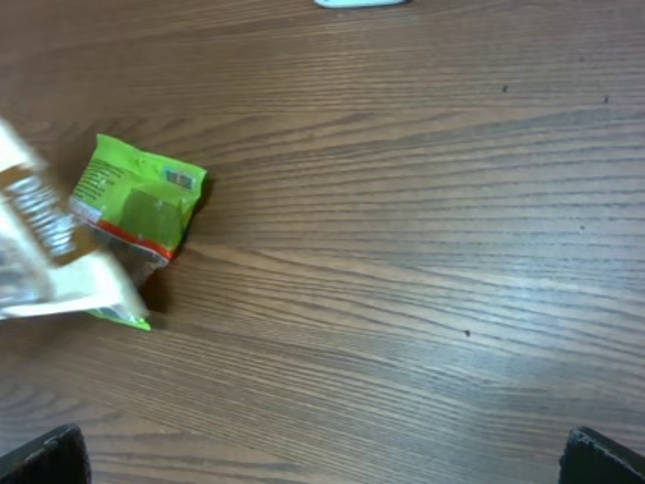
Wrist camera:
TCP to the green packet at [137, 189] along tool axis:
15 inches
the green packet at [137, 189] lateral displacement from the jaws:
Left by 7 inches
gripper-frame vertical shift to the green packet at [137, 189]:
Down by 2 inches
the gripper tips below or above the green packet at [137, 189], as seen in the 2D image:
Below
